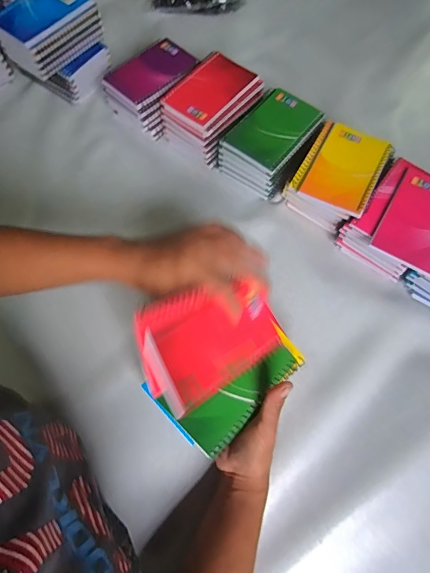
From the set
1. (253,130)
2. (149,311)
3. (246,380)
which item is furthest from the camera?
(253,130)

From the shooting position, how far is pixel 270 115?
528 millimetres

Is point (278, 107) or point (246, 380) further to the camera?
point (278, 107)

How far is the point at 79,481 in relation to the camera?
29.4cm

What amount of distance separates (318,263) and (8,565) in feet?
1.403

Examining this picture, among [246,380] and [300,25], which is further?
[300,25]

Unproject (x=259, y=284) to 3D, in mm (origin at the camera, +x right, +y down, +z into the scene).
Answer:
(42, -4, 381)

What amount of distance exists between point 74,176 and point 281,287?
351 millimetres

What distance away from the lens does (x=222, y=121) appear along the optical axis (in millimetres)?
530

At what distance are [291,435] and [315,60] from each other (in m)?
0.606

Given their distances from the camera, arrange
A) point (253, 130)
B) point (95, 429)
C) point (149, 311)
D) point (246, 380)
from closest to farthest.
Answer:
point (149, 311) < point (246, 380) < point (95, 429) < point (253, 130)

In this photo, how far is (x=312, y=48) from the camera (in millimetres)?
664

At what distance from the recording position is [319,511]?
41.7cm

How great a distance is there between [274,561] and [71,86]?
674mm

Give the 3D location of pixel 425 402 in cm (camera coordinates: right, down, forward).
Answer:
(23.3, 12.5, 44.7)

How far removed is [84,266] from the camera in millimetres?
363

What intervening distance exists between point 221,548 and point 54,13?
2.307 ft

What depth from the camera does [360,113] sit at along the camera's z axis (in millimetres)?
628

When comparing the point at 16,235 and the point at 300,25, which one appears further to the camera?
the point at 300,25

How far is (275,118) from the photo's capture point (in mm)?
526

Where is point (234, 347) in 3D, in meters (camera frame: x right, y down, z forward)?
(0.018, 0.056, 0.378)

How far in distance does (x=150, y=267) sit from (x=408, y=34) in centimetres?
70.2

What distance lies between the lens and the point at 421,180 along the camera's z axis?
0.487 meters
